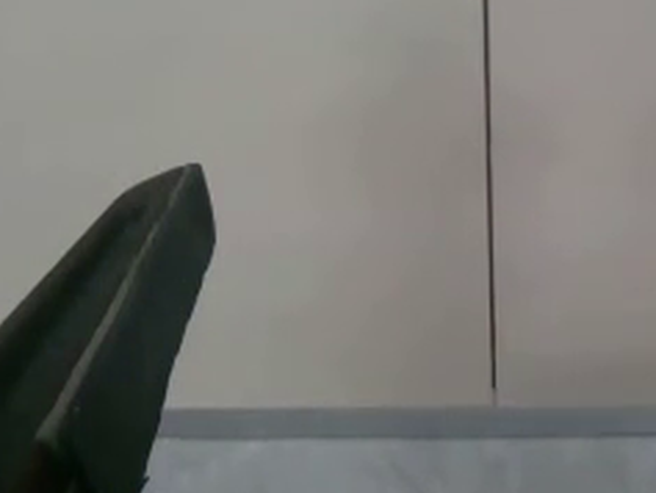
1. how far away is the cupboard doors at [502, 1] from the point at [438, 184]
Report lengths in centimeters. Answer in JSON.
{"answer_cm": 14.5}
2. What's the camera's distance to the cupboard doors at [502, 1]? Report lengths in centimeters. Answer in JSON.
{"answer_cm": 54.0}
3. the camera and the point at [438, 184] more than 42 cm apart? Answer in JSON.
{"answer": true}
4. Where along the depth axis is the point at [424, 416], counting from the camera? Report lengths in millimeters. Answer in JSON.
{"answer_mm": 863}
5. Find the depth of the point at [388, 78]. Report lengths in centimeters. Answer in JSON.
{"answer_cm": 58.7}
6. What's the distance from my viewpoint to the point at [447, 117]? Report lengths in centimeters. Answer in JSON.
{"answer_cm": 59.9}
